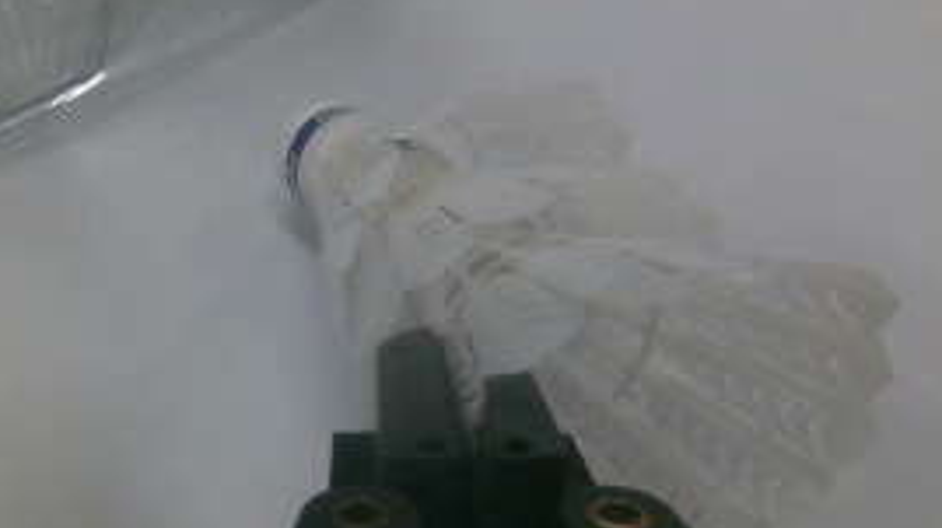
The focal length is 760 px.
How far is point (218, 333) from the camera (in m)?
0.169
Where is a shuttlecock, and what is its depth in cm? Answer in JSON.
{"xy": [579, 295], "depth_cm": 11.3}
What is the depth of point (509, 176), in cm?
13.8
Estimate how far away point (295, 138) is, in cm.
17.4
